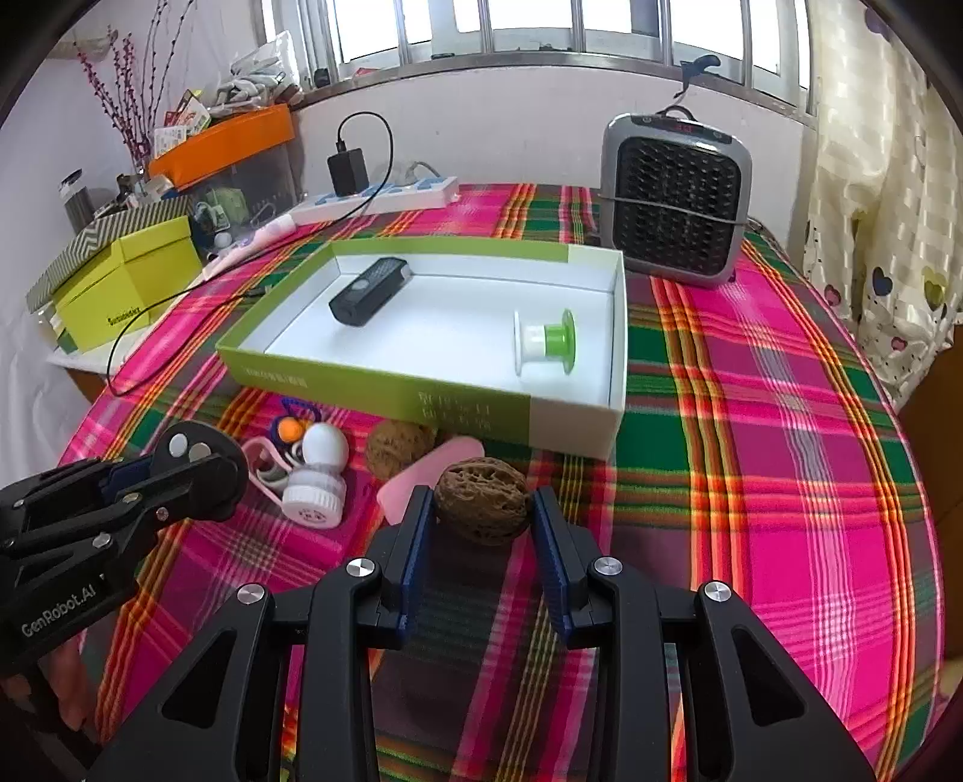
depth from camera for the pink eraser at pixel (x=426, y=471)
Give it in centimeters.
13.9 cm
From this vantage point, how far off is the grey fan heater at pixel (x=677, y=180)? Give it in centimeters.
19.6 cm
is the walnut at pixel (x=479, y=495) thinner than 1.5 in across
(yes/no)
Yes
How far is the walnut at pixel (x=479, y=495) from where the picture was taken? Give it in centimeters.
10.5 cm
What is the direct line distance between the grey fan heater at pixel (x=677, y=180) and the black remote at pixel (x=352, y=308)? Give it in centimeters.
24.1 cm
